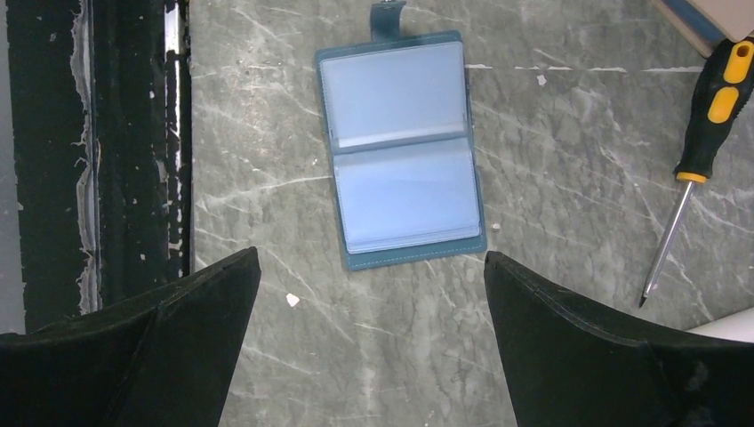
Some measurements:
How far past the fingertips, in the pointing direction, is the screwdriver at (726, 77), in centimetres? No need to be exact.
15 cm
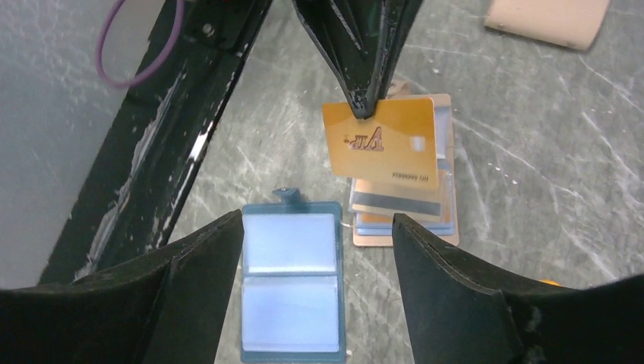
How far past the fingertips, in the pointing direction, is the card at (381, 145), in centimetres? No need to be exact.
7 cm
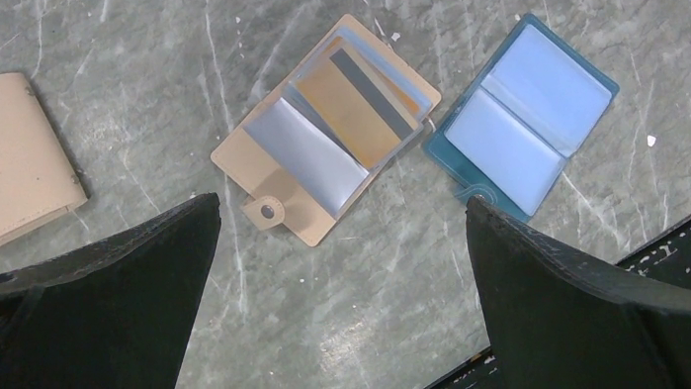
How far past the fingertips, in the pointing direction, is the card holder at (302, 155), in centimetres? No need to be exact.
12 cm
